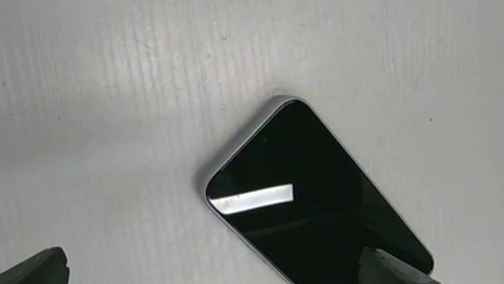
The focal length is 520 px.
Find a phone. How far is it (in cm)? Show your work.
Location: (289, 190)
Opposite edges: (274, 268), (363, 173)
Apparent size = √((363 - 274)² + (268 - 173)²) = 130 px
Physical size ≈ 6.9 cm
Depth = focal length · physical size / apparent size = 520 · 6.9 / 130 = 27.6 cm
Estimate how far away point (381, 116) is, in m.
0.275
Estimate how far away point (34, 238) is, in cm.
23.6
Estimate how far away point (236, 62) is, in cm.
24.4
